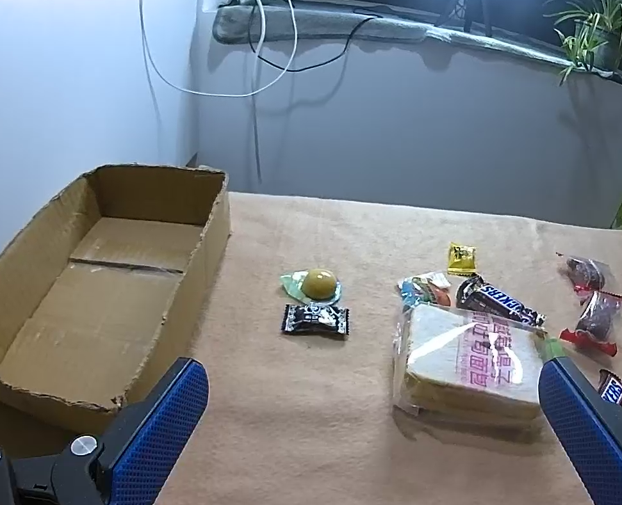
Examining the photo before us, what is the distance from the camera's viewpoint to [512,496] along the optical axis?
182 millimetres

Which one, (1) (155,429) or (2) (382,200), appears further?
(2) (382,200)

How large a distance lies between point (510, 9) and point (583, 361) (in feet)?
4.771

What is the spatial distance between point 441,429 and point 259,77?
0.725 m

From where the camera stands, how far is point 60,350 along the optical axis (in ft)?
0.831

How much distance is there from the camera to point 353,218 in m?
0.421

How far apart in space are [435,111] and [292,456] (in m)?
0.728

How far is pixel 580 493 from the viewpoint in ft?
0.571

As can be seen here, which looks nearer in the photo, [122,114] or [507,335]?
[507,335]

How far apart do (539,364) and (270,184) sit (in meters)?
0.739

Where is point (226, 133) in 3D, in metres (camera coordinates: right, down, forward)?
(-0.190, -0.257, 0.822)

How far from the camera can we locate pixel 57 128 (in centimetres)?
36.1

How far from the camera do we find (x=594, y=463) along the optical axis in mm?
60

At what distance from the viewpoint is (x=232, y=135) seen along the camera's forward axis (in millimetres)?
822

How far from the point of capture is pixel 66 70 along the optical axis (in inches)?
13.65

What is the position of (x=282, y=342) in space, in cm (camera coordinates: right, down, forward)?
(-2.2, 6.6, 28.4)

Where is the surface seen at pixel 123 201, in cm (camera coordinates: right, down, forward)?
(-20.2, -5.2, 38.5)

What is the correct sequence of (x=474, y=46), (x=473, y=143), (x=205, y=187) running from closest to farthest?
(x=205, y=187) → (x=474, y=46) → (x=473, y=143)

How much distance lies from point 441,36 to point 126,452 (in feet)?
2.605

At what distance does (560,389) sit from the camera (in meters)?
0.083

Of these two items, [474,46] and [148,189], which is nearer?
[148,189]

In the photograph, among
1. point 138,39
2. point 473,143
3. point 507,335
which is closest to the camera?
point 507,335

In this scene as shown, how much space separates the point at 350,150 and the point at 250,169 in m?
0.227
